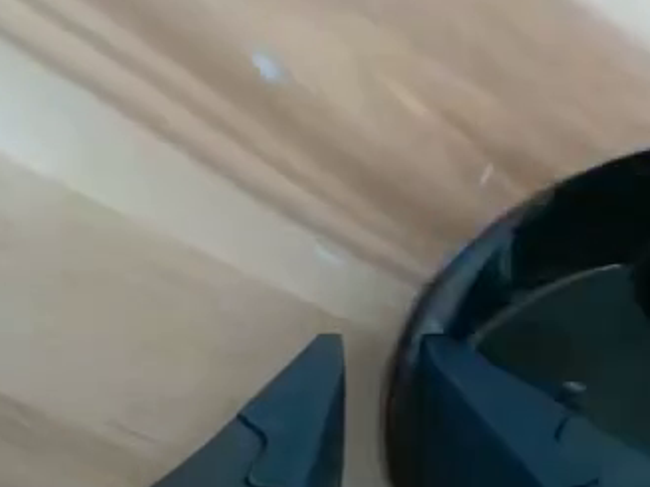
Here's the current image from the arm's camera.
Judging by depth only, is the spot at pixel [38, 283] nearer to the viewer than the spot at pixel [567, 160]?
yep
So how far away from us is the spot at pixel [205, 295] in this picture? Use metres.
0.121
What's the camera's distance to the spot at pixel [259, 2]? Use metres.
0.118
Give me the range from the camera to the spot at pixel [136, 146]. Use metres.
0.115
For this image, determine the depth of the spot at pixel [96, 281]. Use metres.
0.116
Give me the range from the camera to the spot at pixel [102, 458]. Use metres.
0.119
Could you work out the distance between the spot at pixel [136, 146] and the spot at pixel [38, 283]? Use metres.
0.030
